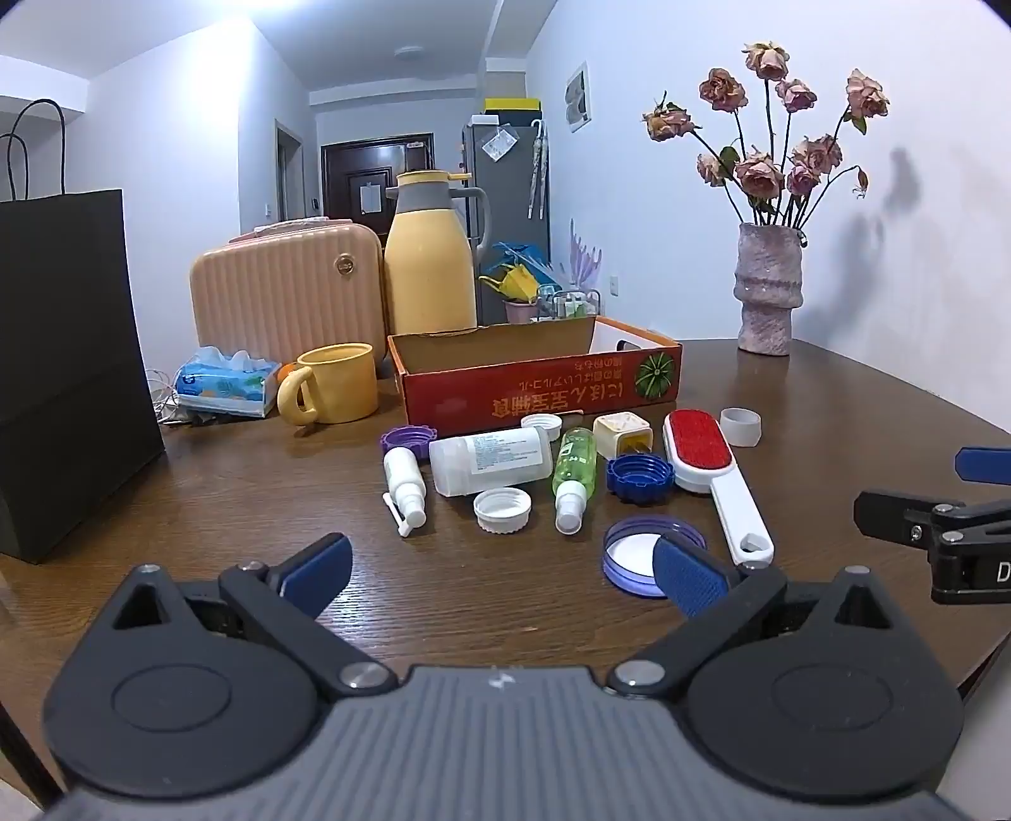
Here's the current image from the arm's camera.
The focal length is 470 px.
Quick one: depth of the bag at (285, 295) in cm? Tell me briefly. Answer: About 63.1cm from the camera.
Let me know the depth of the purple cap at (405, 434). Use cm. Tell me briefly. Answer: Depth: 46.4cm.
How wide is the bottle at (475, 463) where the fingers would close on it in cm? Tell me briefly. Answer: Around 4.1cm, I'd say.
